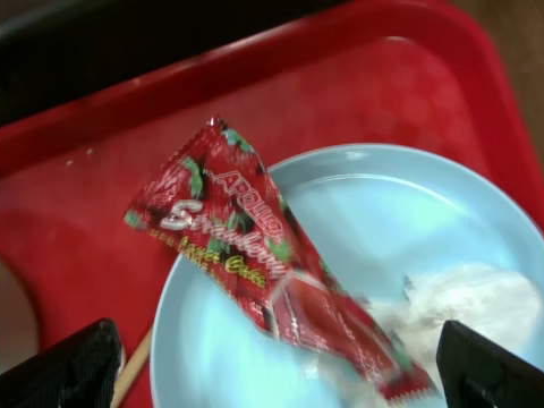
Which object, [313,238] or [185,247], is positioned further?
[313,238]

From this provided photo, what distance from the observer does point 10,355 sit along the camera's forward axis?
14.4 cm

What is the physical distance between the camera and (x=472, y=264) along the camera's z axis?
16.8 cm

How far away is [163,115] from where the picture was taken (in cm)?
17.4

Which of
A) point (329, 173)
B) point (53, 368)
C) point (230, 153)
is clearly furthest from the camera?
point (329, 173)

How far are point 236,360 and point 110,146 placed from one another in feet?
0.383

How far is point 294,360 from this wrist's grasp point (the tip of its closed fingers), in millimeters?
88

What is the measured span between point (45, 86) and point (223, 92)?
0.082 meters

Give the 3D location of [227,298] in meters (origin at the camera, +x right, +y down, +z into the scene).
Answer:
(-0.020, 0.044, 0.170)

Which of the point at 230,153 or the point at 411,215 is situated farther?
the point at 411,215

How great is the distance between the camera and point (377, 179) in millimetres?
163

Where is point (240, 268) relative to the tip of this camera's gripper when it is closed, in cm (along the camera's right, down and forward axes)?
(-1.4, -1.0, 4.9)

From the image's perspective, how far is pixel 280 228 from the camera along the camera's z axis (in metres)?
0.143

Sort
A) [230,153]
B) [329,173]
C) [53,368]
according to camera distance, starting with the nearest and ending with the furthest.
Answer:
[53,368] < [230,153] < [329,173]

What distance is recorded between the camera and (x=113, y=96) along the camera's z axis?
16.0 centimetres

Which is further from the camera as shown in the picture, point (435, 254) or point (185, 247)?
point (435, 254)

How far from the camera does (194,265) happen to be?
16.3 centimetres

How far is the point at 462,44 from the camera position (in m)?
0.166

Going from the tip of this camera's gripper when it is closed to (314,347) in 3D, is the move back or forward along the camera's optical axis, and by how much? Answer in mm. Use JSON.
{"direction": "forward", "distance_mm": 49}

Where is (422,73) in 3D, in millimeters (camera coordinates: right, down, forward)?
(73, -63, 176)

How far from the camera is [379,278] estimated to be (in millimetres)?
172

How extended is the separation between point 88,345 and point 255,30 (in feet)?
0.490

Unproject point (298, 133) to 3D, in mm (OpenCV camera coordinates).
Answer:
(13, -34, 176)

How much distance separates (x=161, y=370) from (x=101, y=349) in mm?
85

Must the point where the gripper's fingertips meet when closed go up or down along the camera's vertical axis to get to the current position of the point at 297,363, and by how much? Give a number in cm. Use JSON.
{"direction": "down", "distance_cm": 4.0}

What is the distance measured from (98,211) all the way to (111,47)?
0.250ft

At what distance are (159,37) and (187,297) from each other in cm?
12.0
